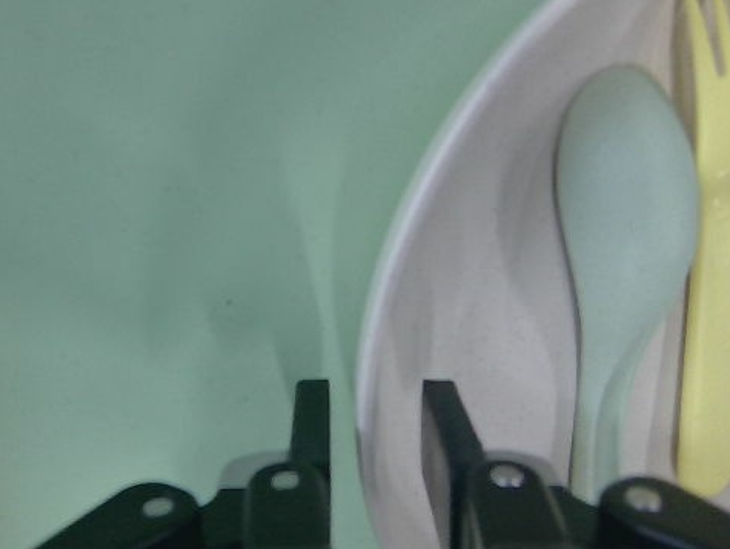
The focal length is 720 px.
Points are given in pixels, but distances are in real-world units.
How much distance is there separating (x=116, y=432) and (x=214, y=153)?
63 millimetres

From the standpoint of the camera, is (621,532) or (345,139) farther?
(345,139)

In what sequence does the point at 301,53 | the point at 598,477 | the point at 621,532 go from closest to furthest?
the point at 621,532 → the point at 301,53 → the point at 598,477

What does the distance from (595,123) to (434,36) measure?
1.86 inches

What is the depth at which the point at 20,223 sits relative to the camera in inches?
5.08

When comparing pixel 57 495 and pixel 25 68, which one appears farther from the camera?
pixel 57 495

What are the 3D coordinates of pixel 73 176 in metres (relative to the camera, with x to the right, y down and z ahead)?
(-0.054, -0.018, 0.130)

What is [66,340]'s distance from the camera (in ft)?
0.46

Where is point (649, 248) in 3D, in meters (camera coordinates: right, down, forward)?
(0.068, -0.006, 0.176)

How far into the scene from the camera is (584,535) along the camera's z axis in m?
0.11

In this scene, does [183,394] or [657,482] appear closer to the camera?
[657,482]

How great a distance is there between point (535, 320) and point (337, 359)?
56mm

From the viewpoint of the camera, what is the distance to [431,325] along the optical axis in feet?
0.57

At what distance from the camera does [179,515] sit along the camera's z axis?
0.339 feet

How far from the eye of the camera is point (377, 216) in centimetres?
15.7

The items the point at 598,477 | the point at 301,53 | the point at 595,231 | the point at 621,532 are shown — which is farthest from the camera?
the point at 598,477

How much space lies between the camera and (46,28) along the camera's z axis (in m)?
0.12

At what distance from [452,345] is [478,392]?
1.8 centimetres

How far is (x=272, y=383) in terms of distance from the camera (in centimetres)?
16.4

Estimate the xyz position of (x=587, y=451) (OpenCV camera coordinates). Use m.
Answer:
(0.063, 0.050, 0.210)

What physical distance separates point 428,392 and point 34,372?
7.9 centimetres

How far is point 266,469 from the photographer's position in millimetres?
117

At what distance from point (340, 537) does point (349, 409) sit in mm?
40
